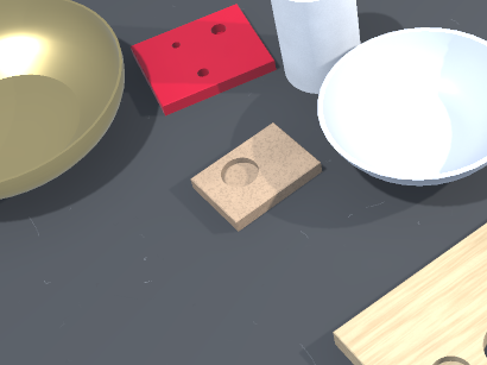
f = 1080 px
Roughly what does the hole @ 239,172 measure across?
2.2cm
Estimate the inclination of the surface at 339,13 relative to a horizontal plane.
90°
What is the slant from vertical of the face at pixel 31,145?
90°
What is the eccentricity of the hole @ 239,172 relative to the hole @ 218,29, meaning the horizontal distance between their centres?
12.1cm
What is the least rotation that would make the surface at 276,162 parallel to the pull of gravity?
90°
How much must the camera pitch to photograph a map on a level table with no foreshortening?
41°
